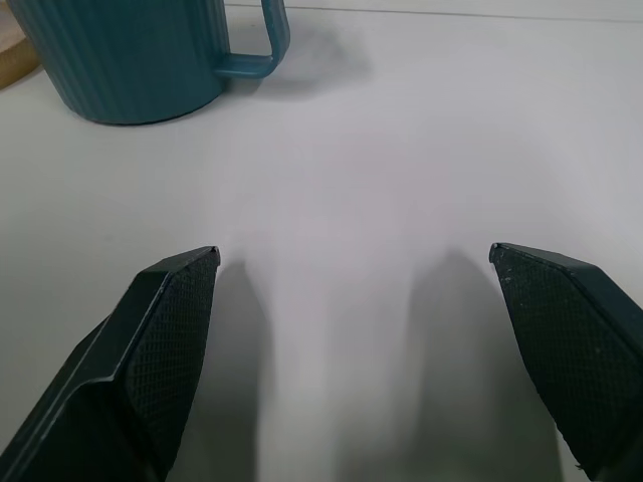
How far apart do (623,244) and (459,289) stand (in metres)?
0.058

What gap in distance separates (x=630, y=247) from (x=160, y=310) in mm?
133

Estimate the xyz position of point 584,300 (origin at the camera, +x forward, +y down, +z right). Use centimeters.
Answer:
(6.6, 1.0, 4.5)

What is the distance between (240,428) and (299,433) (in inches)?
0.51

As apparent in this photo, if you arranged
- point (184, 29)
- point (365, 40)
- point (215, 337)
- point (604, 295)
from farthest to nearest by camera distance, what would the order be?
1. point (365, 40)
2. point (184, 29)
3. point (215, 337)
4. point (604, 295)

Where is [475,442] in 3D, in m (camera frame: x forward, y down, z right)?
(0.083, 0.043, 0.034)

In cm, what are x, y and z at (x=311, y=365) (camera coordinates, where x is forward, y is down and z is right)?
(9.3, 2.9, -0.1)

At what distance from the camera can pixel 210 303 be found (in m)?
0.090

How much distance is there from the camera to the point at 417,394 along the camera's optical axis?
0.090 metres

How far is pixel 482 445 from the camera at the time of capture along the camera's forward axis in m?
0.083

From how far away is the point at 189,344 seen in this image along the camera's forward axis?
0.076 meters

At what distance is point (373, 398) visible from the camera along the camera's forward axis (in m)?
0.088

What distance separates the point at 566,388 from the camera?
0.229 feet

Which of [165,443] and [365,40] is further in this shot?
[365,40]

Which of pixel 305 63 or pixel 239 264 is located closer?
pixel 239 264

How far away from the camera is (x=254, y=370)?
0.306 ft

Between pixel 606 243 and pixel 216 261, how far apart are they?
11.4 cm

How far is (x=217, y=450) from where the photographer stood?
8.2 centimetres

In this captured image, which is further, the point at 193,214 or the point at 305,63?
the point at 305,63

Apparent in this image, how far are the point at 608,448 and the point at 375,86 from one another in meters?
0.152

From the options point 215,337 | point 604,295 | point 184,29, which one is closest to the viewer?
point 604,295

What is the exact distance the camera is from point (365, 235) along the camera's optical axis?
11.9 centimetres
